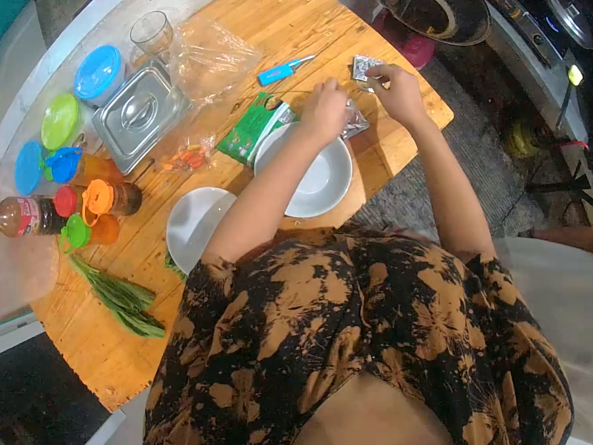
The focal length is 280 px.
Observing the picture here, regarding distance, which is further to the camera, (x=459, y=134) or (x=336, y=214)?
(x=459, y=134)

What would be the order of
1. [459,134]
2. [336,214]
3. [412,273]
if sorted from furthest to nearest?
[459,134]
[336,214]
[412,273]

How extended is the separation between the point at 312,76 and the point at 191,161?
11.34 inches

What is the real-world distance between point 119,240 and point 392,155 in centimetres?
58.8

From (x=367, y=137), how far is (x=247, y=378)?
0.458 meters

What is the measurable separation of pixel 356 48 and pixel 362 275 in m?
0.482

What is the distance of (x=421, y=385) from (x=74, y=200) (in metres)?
0.584

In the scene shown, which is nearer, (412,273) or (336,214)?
(412,273)

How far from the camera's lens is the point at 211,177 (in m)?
0.499

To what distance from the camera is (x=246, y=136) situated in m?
0.472

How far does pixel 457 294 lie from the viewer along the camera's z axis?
0.209 meters

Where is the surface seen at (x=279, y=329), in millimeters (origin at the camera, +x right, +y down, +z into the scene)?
(-14, 87, 213)

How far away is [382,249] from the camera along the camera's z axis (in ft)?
0.885

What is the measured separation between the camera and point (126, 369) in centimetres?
49.7

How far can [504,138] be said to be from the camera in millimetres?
1239

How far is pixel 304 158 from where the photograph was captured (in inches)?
15.11

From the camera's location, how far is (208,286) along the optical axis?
29.1cm

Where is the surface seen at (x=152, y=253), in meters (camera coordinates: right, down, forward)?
(-0.292, 0.064, 0.505)

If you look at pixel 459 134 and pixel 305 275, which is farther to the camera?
pixel 459 134

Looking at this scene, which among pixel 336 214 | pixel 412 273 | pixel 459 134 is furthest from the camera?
pixel 459 134

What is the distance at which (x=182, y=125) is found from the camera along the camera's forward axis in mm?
426

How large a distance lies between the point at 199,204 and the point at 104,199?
0.176 m

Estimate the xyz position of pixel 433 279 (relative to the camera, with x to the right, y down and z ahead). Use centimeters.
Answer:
(12.1, 5.1, 22.0)
